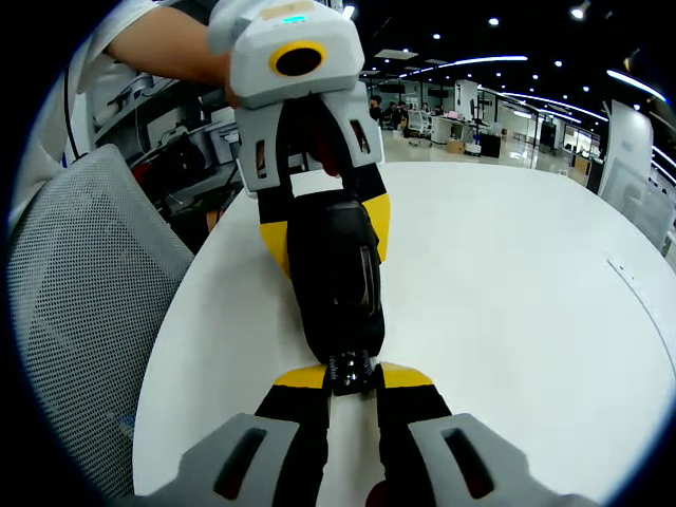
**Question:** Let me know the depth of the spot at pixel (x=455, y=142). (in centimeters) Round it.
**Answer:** 371 cm

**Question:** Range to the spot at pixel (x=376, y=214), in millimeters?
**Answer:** 150 mm

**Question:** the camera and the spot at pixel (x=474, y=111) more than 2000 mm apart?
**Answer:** yes

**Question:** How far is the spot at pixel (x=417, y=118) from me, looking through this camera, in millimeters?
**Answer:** 4258 mm

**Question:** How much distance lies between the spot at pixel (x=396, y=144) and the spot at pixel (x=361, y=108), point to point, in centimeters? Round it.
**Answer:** 487 cm

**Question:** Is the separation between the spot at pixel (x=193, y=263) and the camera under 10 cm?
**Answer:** no

